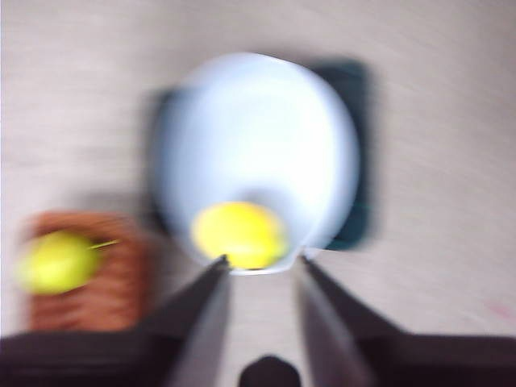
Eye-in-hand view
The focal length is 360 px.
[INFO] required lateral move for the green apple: Left
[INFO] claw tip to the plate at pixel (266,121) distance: 24.4 cm
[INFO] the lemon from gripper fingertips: 17.7 cm
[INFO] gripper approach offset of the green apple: 25.0 cm
